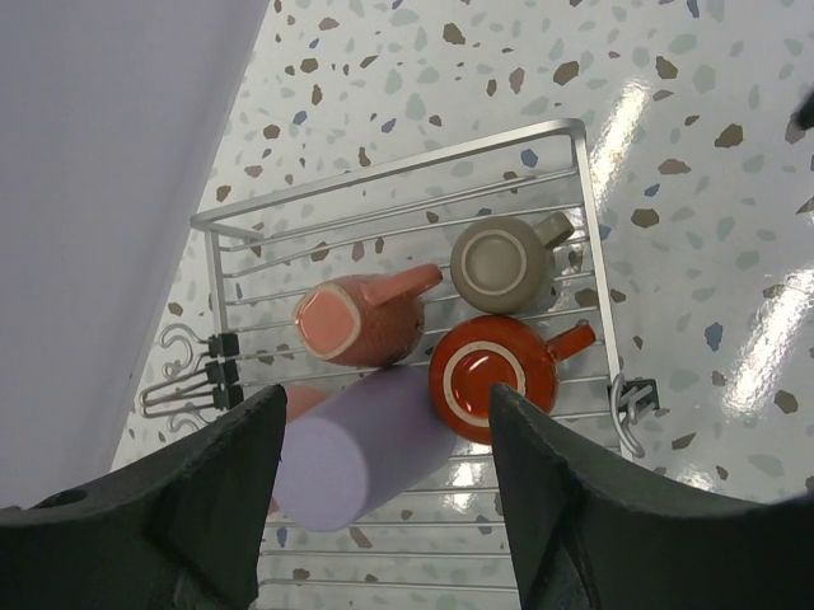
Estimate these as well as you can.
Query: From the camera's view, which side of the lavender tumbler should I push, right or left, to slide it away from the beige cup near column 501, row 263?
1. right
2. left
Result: 1
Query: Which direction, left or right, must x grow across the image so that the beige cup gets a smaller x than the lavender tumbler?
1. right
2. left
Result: 2
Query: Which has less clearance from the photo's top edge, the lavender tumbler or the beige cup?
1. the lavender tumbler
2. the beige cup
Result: 2
